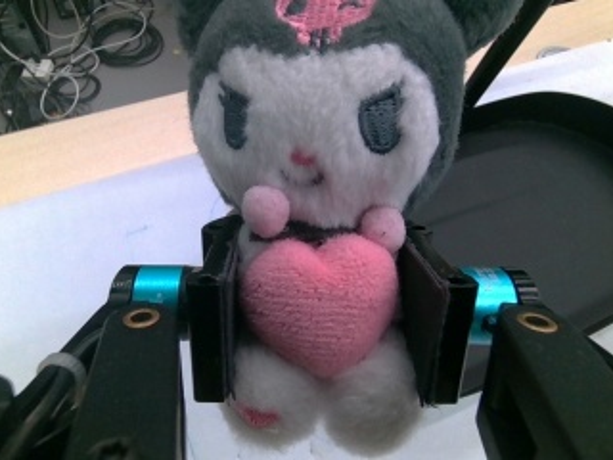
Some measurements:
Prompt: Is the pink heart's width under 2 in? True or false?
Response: true

